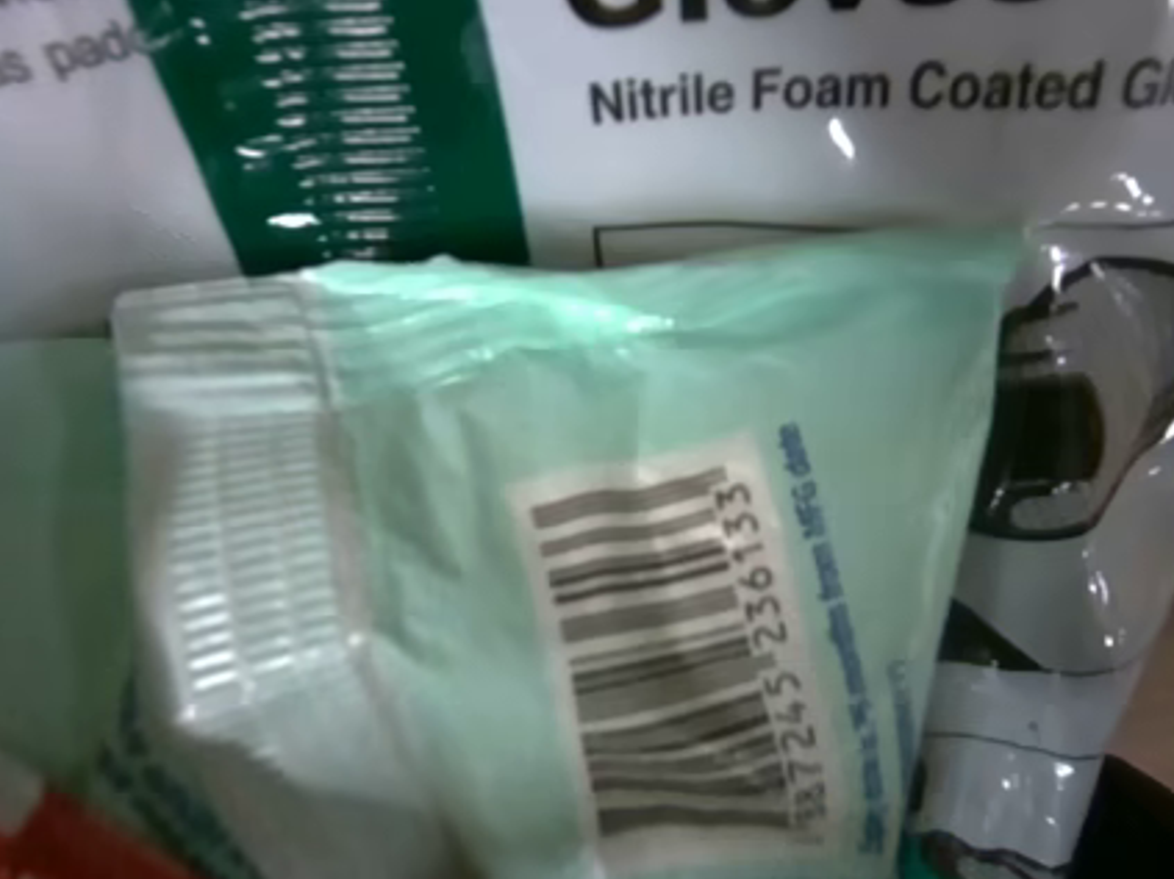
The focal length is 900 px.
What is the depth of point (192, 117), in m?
0.052
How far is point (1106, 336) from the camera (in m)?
0.059
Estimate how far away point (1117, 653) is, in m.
0.068
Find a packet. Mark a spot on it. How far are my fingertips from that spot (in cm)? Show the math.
Where the fingertips would meet: at (634, 814), depth ≈ 9.5 cm
Packet: at (548, 508), depth ≈ 5.2 cm
Forward = object depth - fingertip depth = 5.2 - 9.5 = -4.3 cm
Right of the fingertips ≈ -0.5 cm
Down from the fingertips ≈ -3.3 cm
Straight-line distance = √(forward² + right² + down²) = √((-4.3)² + (-0.5)² + (-3.3)²) = 5.4 cm
